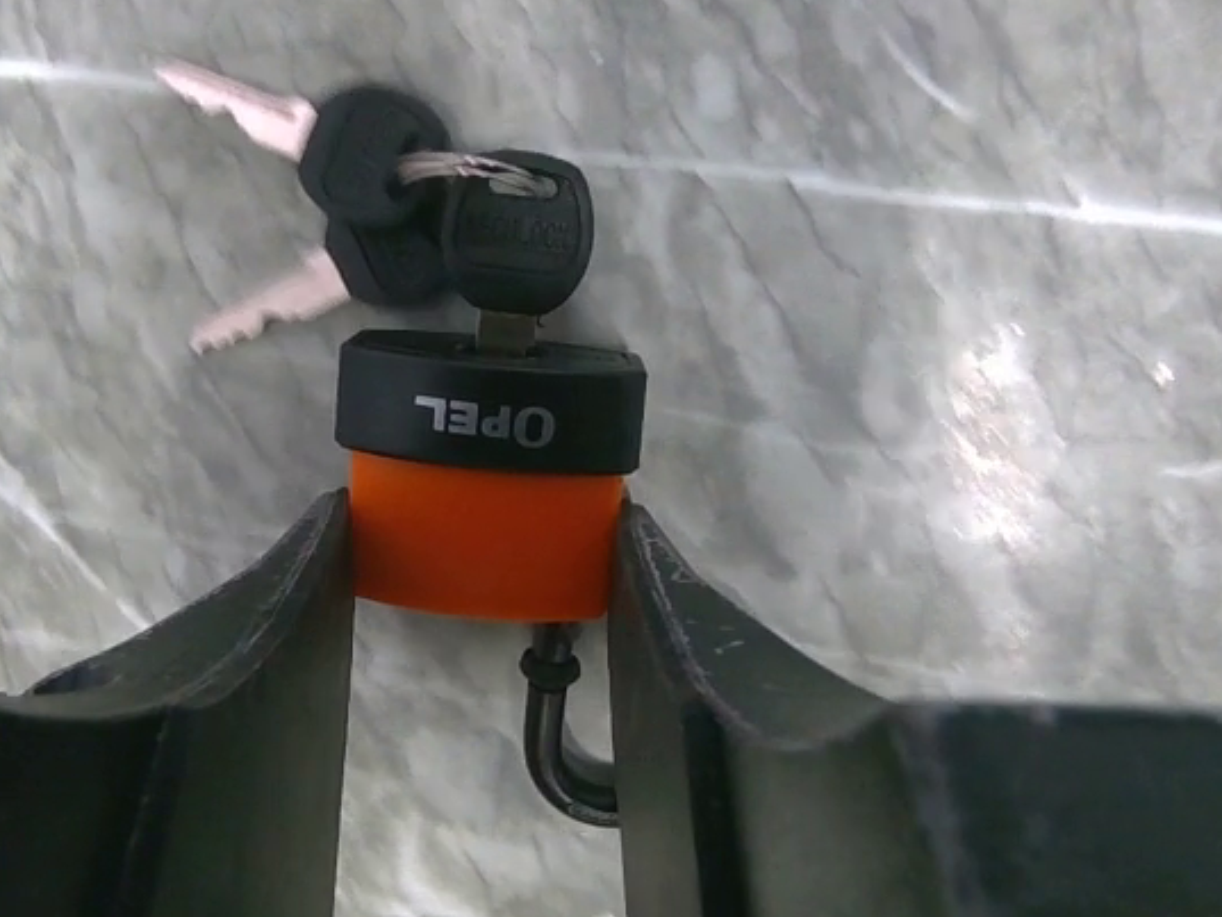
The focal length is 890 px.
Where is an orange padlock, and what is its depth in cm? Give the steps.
Pixel: (492, 465)
Edges: (349, 466), (621, 489)
Size in pixels = √((621 − 349)² + (489 − 466)²) = 273 px
Real size ≈ 4.1 cm
Distance from the camera = focal length × real size / size in pixels = 890 × 4.1 / 273 = 13.4 cm
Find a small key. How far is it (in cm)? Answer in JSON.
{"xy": [390, 267], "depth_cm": 14.3}
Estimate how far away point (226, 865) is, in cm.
5.5
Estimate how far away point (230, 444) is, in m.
0.160
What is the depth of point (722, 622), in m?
0.092
